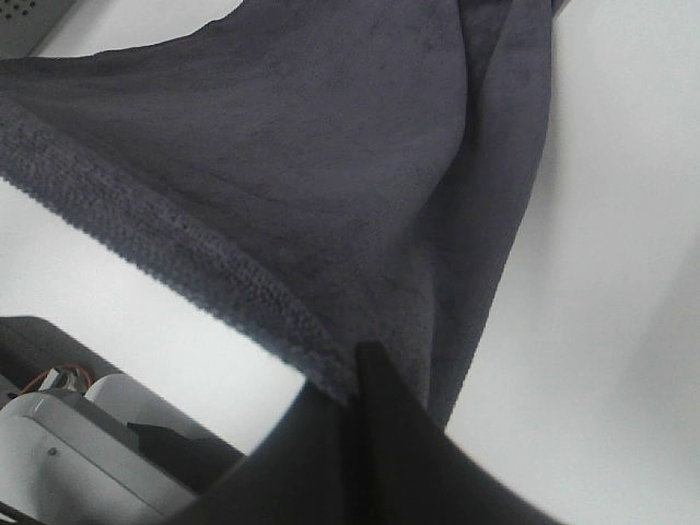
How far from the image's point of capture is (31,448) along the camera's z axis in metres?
0.64

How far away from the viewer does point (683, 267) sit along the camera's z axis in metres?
0.39

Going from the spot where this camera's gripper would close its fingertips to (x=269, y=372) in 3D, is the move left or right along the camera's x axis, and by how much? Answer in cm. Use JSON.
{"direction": "left", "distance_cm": 6.3}

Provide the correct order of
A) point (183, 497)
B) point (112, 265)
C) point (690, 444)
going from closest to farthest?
point (690, 444)
point (112, 265)
point (183, 497)

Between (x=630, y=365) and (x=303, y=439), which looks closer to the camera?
(x=303, y=439)

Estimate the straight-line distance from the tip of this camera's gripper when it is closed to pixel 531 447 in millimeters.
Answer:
321

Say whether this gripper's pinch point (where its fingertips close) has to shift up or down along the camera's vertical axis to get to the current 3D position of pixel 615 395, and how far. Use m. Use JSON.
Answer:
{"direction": "down", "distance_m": 0.075}

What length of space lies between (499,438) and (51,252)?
0.39 m

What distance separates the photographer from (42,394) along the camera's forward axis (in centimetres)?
67.4

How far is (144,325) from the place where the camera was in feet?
1.47

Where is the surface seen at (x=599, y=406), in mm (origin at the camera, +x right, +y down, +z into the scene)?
(175, 114, 388)

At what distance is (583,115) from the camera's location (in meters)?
0.41

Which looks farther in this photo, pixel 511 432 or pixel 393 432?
pixel 511 432

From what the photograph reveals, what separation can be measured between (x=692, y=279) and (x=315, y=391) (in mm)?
382

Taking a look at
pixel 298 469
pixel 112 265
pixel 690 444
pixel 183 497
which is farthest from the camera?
pixel 183 497

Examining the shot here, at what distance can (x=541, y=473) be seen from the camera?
0.39m

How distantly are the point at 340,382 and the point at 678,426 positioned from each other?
0.37 metres

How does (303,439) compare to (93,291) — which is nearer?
(303,439)

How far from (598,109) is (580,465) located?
25.6 cm

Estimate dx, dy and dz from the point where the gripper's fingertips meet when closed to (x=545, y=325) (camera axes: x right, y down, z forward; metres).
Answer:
(0.141, 0.028, 0.279)

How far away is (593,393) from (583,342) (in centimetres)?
3.5

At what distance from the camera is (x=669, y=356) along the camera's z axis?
1.261 feet

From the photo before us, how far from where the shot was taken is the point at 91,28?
1.574 feet

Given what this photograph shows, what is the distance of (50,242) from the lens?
0.47 metres

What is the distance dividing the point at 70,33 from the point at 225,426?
36.1cm

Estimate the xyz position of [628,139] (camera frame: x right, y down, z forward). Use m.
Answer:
(0.203, -0.076, 0.403)

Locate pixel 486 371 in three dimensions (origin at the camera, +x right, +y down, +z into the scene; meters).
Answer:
(0.099, 0.094, 0.402)
